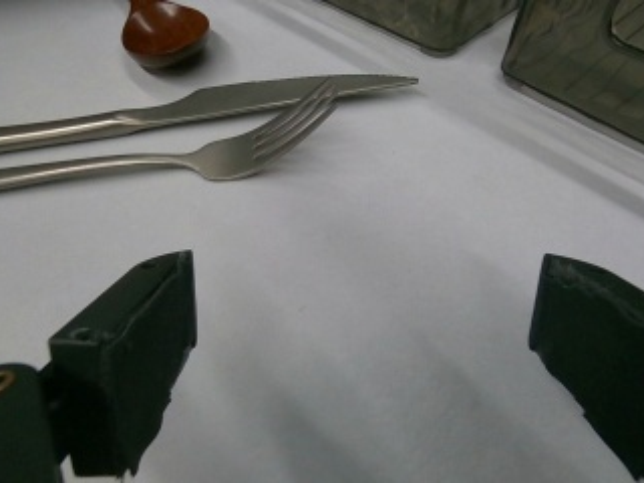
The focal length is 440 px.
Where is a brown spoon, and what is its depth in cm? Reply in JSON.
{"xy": [164, 35], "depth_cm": 20.4}
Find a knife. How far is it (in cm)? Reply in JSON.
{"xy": [232, 99], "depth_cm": 18.6}
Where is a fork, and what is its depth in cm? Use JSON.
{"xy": [232, 157], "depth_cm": 16.8}
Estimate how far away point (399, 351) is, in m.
0.123
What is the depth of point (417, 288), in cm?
13.5
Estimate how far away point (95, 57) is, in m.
0.223
